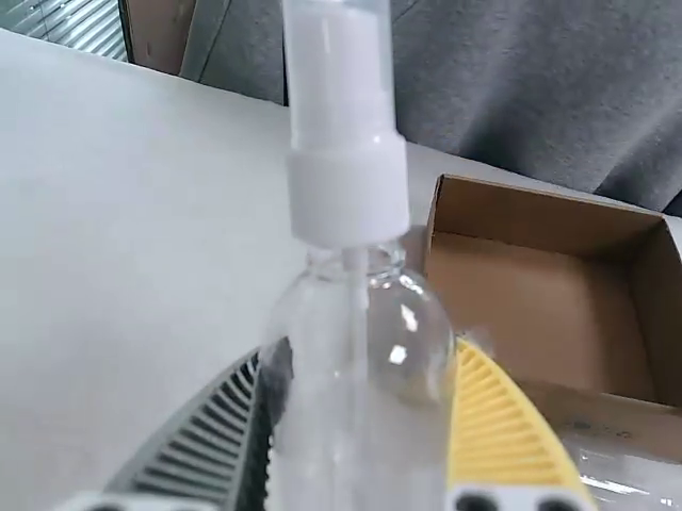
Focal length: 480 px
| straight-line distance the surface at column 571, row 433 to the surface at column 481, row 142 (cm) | 27.9 |
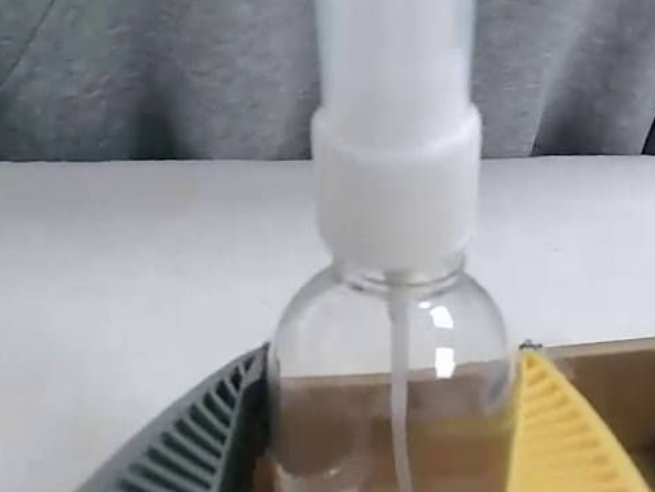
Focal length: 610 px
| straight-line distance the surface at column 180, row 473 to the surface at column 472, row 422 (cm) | 4.7 |
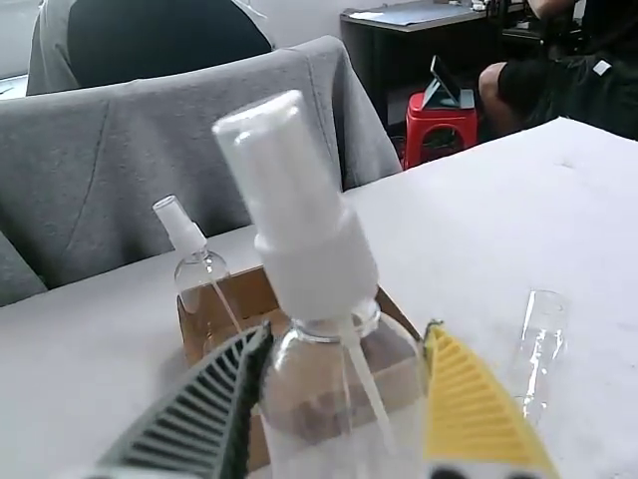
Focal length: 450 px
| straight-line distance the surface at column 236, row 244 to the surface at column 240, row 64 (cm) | 20.0 |
